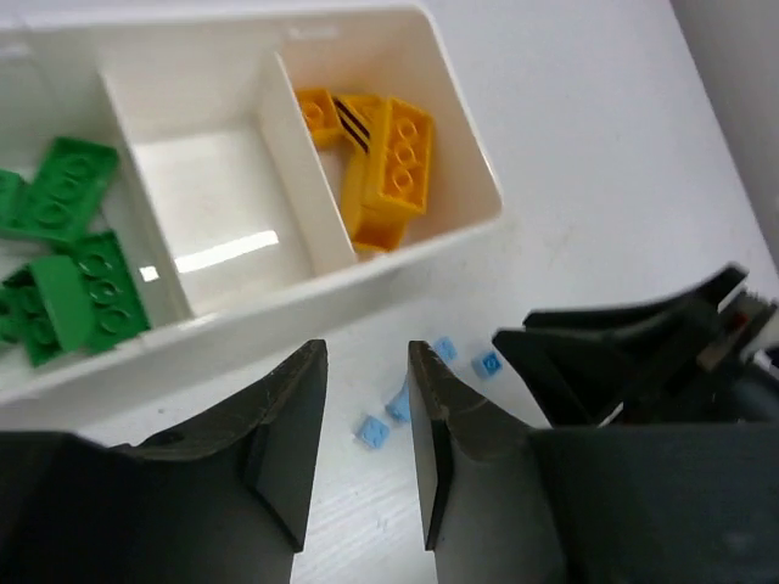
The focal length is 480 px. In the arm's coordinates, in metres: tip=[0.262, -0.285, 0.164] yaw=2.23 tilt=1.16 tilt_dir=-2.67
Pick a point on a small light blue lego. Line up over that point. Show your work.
Small light blue lego: at (374, 431)
Spot straight below the gripper: (281, 381)
Offset right in the picture ≈ 0.060 m
Offset up in the picture ≈ -0.030 m
Picture right, in the arm's axes = (cos(yaw), sin(yaw)) = (cos(2.23), sin(2.23)) = (-0.612, 0.790)
Picture up, in the arm's axes = (-sin(yaw), cos(yaw)) = (-0.790, -0.612)
Move = offset right × picture right + offset up × picture up = 0.060 × (-0.612, 0.790) + (-0.030) × (-0.790, -0.612) = (-0.013, 0.066) m
New position = tip + move = (0.262, -0.285) + (-0.013, 0.066) = (0.249, -0.219) m
Length of the move = √((-0.013)² + 0.066²) = 0.067 m
Lined up before moving (within 0.02 m)? 0.067 ≥ 0.02, so no
